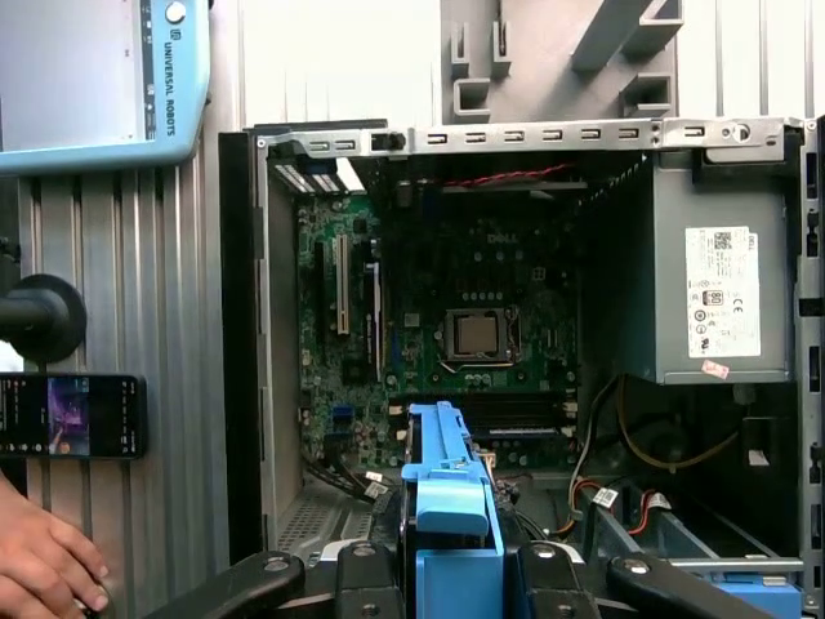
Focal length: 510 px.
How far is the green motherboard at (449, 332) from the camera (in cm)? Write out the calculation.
Physical size ~ 24.2 cm
Edges: (299, 332), (575, 332)
Size in the image = 575 - 299 = 276 px
Depth = focal length * physical size / size in the image = 510 * 24.2 / 276 = 44.7 cm
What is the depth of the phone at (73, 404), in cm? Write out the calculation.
Physical size ~ 7.7 cm
Edges: (73, 374), (73, 457)
Size in the image = 457 - 374 = 83 px
Depth = focal length * physical size / size in the image = 510 * 7.7 / 83 = 47.3 cm
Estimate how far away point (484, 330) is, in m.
0.442
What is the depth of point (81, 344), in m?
0.478
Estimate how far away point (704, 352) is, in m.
0.302
